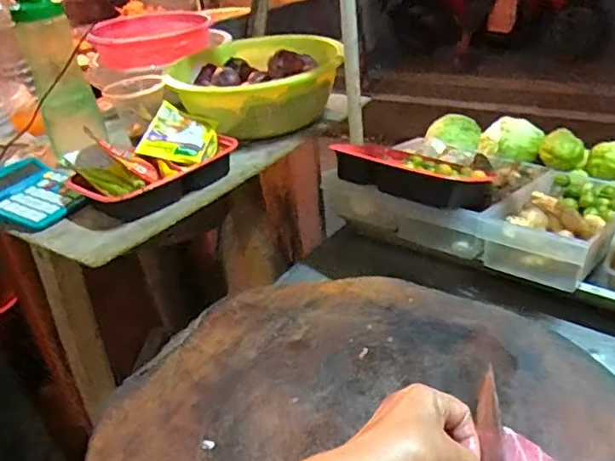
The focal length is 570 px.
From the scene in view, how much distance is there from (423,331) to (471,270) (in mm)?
271

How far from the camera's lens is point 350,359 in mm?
554

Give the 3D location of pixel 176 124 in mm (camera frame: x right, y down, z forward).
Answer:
(-195, -158, 848)

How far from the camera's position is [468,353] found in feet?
1.76

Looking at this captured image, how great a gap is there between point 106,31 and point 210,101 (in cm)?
37.1

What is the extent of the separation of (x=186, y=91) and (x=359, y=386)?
563mm

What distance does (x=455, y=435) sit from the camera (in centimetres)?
42.2

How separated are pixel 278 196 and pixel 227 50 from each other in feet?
2.39

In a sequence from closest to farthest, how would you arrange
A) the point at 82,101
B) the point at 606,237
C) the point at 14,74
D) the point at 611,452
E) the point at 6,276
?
the point at 611,452 < the point at 606,237 < the point at 82,101 < the point at 14,74 < the point at 6,276

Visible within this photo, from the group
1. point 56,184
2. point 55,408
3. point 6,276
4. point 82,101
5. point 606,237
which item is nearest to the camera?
point 606,237

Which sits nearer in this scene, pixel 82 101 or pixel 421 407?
pixel 421 407

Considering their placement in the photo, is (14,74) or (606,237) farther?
(14,74)

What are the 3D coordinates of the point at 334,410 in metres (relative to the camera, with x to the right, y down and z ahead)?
(0.024, 0.160, 0.506)

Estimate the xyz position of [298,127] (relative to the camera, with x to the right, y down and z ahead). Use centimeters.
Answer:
(-1.5, -16.9, 92.6)

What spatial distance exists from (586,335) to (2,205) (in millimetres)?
761

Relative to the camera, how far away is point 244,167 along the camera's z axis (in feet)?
2.70

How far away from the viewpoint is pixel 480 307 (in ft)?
2.01

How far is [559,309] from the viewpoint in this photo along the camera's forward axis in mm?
736

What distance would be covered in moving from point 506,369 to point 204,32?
85.0cm

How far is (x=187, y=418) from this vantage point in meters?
0.51

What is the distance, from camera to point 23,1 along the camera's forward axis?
81.5 cm

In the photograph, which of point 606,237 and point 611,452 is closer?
point 611,452

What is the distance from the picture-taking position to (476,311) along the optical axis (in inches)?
23.66
